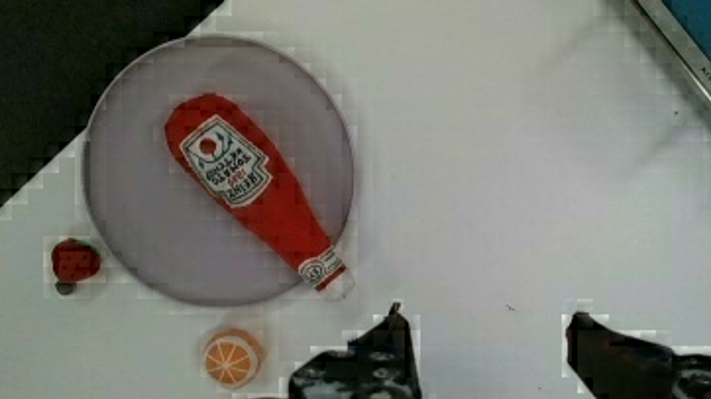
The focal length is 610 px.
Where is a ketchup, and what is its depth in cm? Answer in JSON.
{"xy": [258, 193], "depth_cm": 50.8}
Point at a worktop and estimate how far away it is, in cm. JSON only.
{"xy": [499, 166], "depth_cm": 55.4}
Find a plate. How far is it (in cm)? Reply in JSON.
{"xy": [136, 244], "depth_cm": 55.1}
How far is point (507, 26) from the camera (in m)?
0.542
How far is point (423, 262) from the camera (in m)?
0.556
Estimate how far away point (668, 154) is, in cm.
55.6
